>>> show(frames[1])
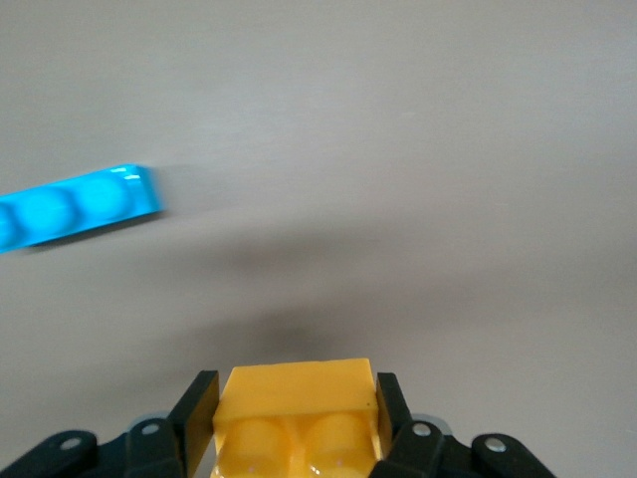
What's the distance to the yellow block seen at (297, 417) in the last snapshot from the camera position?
About 5.7 in.

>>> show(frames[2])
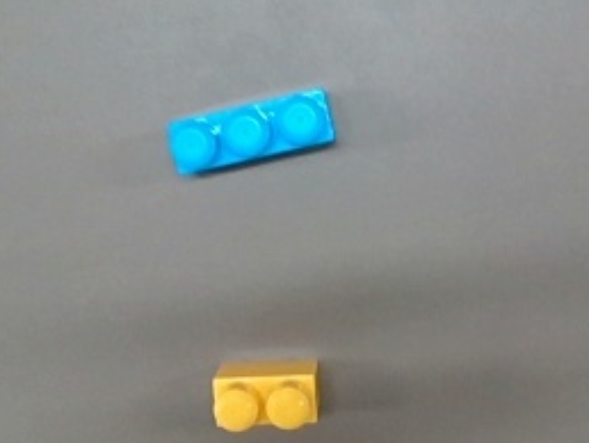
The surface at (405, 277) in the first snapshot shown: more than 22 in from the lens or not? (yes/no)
no

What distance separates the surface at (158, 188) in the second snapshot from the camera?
It's about 22.3 in away.

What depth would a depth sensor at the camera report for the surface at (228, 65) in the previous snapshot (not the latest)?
Depth: 10.2 in.

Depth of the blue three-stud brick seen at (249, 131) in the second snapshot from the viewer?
Around 20.1 in.

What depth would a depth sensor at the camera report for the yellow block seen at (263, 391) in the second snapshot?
21.3 in or so.

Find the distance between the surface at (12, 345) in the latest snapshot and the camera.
Around 23.1 in.

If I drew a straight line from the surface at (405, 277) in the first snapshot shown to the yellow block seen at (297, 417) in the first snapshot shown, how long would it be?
About 7.0 in apart.

